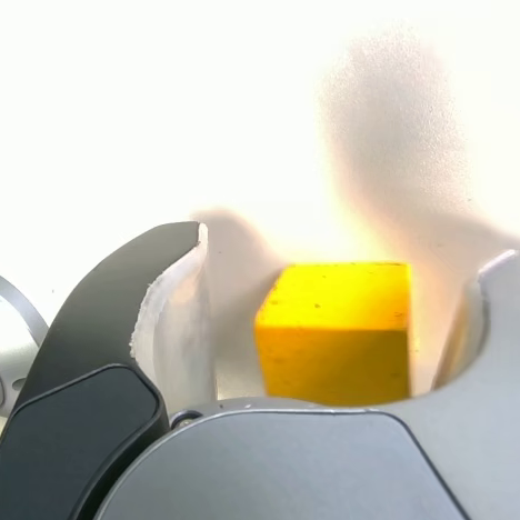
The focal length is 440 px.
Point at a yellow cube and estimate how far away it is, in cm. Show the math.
Position in the image: (331, 319)
Opposite edges: (256, 335), (407, 335)
Apparent size = 407 − 256 = 151 px
True size ≈ 3.9 cm
Distance = focal length × true size ÷ apparent size = 440 × 3.9 ÷ 151 = 11.4 cm
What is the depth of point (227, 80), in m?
0.135
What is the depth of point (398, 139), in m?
0.123
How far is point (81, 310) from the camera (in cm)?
8.6
